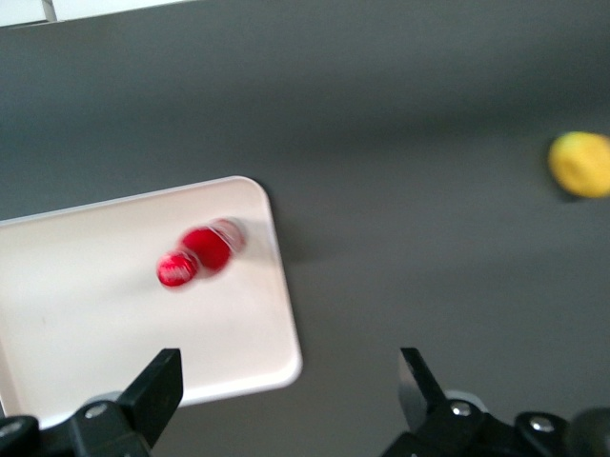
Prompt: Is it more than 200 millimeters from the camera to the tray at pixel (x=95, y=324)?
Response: Yes.

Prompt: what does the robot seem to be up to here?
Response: probably sorting or moving small objects

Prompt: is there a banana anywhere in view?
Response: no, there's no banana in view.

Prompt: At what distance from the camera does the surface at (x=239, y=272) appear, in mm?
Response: Approx. 448 millimeters.

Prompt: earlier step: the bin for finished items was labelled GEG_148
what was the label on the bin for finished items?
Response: the bin for finished items was labelled GEG_148.

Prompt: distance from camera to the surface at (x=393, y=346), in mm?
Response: Approx. 464 millimeters.

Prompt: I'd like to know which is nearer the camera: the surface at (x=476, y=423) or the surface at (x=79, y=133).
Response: The surface at (x=476, y=423).

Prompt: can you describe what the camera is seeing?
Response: a pale tray with a small red bottle-like item on it sits on a dark grey surface, and a round yellow object is off to the right. two black gripper fingers show at the bottom edge. the picture is a bit blurry.

